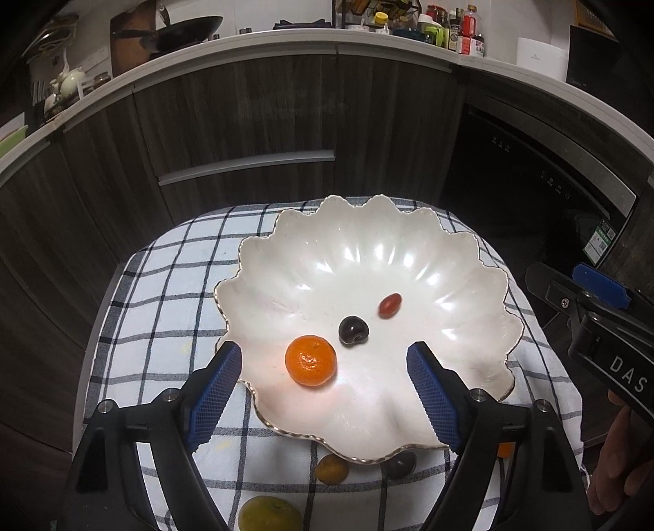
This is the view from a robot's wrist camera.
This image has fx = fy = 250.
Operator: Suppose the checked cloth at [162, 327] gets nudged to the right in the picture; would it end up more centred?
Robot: yes
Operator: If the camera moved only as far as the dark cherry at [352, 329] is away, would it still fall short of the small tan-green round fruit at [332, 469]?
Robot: no
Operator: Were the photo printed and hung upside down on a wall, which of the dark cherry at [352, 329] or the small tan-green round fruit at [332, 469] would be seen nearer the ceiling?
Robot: the small tan-green round fruit
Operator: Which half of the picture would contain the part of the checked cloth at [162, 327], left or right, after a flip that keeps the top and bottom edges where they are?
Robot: right
